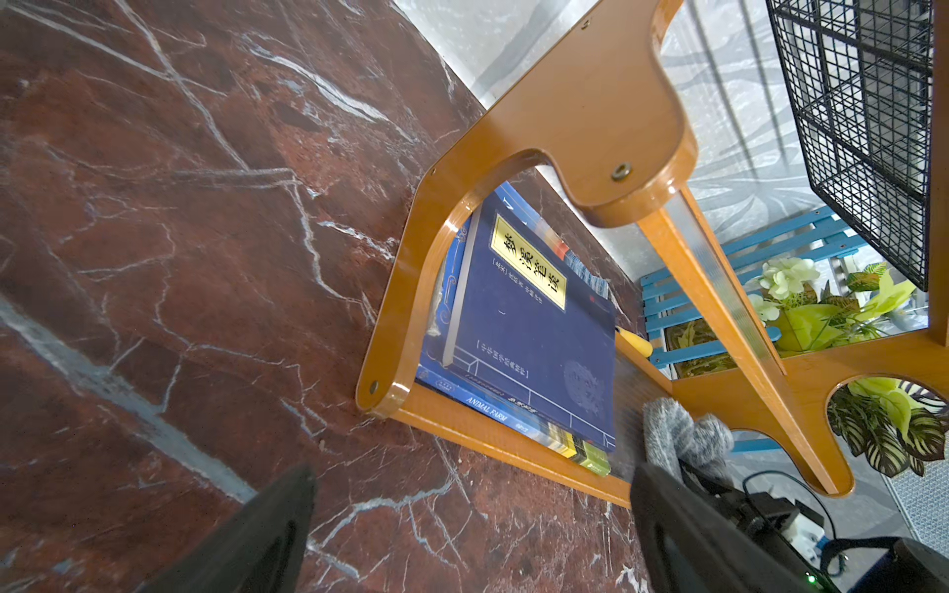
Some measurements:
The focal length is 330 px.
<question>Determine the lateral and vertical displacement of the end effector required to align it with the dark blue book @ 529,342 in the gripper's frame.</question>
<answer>1.5 inches to the right; 1.7 inches down.</answer>
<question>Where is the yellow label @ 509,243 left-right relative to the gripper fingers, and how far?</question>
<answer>1.1 inches to the right.</answer>
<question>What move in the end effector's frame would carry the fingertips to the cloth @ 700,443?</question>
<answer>10.9 inches to the right; 9.6 inches down; 8.7 inches forward.</answer>
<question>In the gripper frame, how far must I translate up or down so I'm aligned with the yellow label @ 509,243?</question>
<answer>0.3 inches up.</answer>
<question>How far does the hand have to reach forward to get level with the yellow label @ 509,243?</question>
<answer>Roughly 6.8 inches.</answer>
